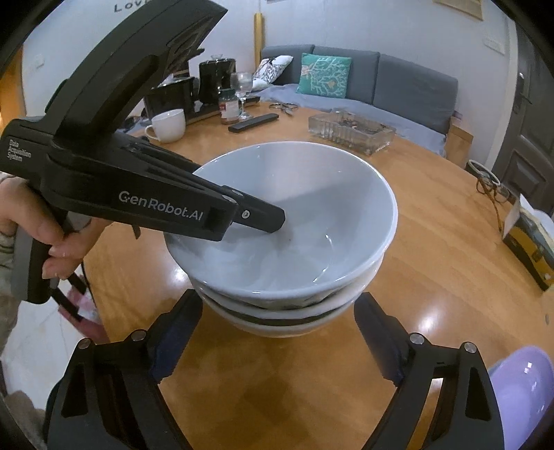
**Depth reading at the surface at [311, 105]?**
105.3 centimetres

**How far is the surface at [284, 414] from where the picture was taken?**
10.2 centimetres

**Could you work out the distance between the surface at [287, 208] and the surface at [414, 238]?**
16.5 centimetres

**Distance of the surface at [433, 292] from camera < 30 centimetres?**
Yes

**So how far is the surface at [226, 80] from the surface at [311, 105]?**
72.9 centimetres

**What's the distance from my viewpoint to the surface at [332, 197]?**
13.9 centimetres

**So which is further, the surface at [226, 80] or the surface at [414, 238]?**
The surface at [226, 80]

